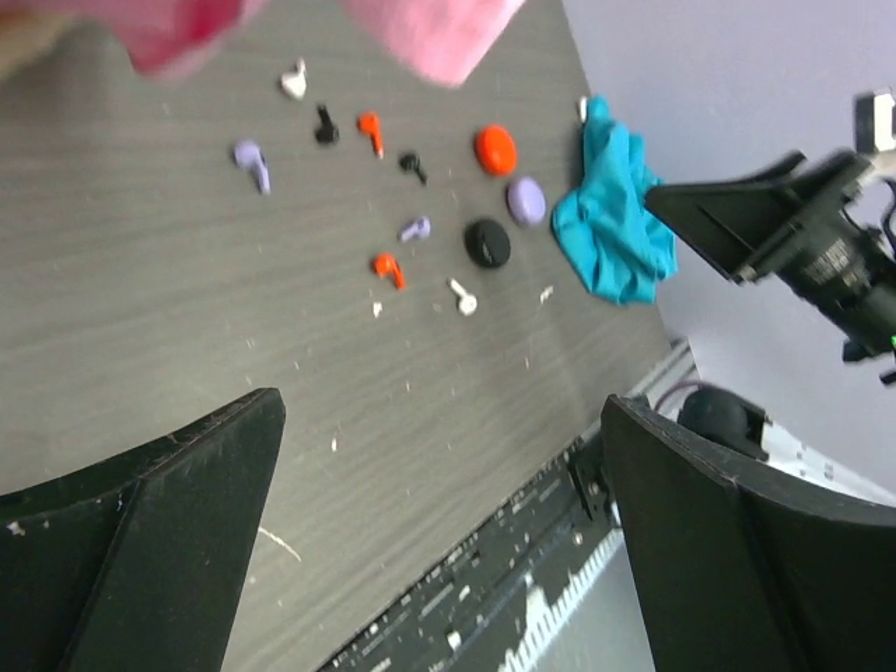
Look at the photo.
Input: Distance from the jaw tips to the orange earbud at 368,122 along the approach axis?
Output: 32.3 cm
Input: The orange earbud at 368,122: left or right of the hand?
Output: left
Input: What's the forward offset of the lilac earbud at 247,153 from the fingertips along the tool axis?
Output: 22.7 cm
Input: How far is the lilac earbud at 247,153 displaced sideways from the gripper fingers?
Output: left 12.6 cm
